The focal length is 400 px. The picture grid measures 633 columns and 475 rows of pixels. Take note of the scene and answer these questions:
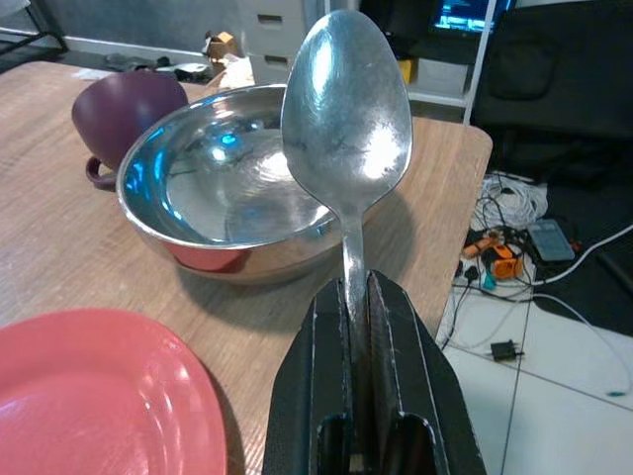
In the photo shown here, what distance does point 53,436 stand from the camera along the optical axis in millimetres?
204

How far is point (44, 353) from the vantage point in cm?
23.1

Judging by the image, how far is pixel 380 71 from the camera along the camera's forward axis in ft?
0.424

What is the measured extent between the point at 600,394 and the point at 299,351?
1.030 m

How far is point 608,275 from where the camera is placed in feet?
3.402

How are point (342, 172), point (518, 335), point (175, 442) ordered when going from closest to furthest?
point (342, 172) < point (175, 442) < point (518, 335)

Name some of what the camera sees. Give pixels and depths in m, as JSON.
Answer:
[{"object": "spoon", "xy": [346, 148], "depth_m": 0.130}]

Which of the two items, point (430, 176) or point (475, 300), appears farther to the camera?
point (475, 300)

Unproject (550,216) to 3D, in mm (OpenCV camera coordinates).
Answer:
(681, -59, 1188)

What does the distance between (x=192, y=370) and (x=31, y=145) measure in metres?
0.354

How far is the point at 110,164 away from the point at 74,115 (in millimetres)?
44

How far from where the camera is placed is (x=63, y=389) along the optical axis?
21.9 centimetres

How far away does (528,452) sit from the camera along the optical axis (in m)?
0.793

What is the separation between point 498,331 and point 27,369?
3.155 ft

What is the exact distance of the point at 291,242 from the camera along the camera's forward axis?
20.4cm

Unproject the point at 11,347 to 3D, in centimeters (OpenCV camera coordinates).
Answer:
(-18.0, 6.5, 23.4)

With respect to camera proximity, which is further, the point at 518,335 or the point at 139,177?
the point at 518,335

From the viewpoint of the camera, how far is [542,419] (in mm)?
831
